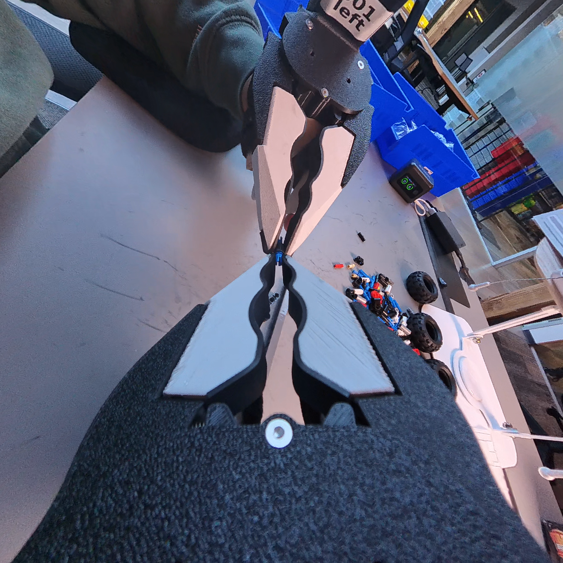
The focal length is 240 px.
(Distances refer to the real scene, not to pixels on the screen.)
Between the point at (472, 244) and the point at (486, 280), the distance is 58.4 centimetres.
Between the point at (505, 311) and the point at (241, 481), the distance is 282.1 centimetres.
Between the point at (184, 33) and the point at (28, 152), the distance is 17.1 centimetres.
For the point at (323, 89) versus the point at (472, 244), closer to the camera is the point at (323, 89).
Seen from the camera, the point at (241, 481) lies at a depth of 4.5 centimetres.
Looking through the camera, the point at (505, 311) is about 206.1 centimetres away.
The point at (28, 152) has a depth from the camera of 17.2 centimetres.
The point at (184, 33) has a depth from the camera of 21.8 centimetres.
